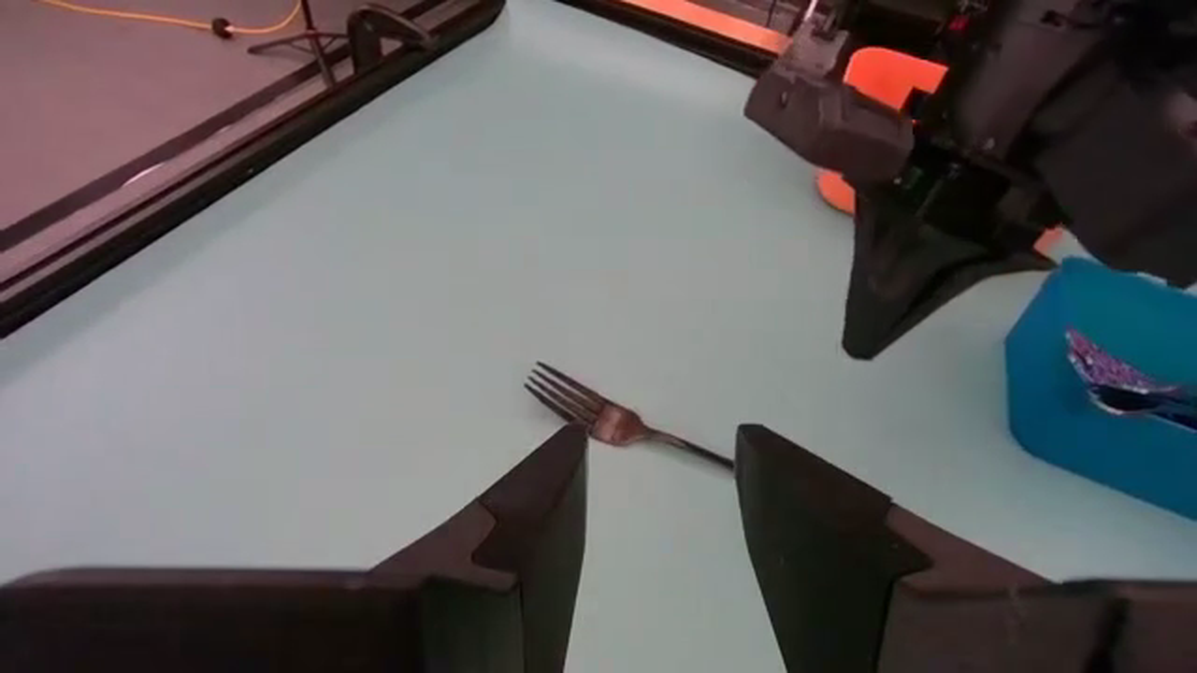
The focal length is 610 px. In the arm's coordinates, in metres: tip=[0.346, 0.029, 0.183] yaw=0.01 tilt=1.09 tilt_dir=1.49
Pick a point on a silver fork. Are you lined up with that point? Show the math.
Silver fork: at (612, 423)
Where the gripper would land if lowered straight down: below the picture
Offset right in the picture ≈ 0.023 m
Offset up in the picture ≈ 0.132 m
Picture right, in the arm's axes = (cos(yaw), sin(yaw)) = (cos(0.01), sin(0.01)) = (1.000, 0.010)
Picture up, in the arm's axes = (-sin(yaw), cos(yaw)) = (-0.010, 1.000)
Move = offset right × picture right + offset up × picture up = 0.023 × (1.000, 0.010) + 0.132 × (-0.010, 1.000) = (0.022, 0.132) m
Target = tip + move = (0.346, 0.029) + (0.022, 0.132) = (0.368, 0.161) m
Distance to move = √(0.022² + 0.132²) = 0.134 m
Lined up (within 0.02 m)? 0.134 ≥ 0.02, so no
